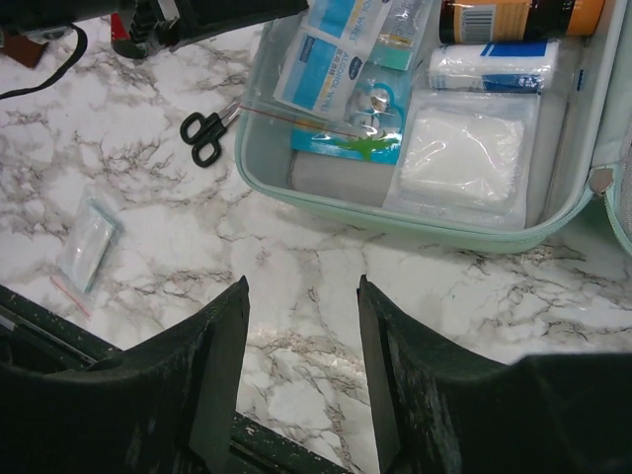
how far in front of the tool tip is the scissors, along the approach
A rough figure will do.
About 26 centimetres.
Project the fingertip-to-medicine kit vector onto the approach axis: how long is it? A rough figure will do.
About 14 centimetres.
